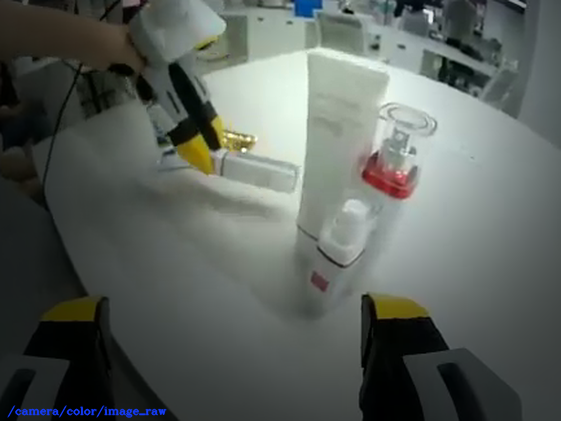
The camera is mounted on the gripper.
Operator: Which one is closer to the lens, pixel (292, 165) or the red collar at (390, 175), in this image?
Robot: red collar at (390, 175)
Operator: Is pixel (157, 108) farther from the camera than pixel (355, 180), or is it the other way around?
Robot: pixel (157, 108)
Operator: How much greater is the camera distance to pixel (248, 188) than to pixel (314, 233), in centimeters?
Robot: 10.3
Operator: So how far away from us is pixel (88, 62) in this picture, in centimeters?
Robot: 19.7
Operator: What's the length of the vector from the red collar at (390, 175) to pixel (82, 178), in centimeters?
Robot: 41.7
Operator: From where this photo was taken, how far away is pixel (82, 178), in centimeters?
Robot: 34.4
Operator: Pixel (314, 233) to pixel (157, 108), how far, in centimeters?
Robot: 19.2
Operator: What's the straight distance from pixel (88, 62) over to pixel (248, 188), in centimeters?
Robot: 24.6
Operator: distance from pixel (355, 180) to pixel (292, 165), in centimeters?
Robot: 12.2
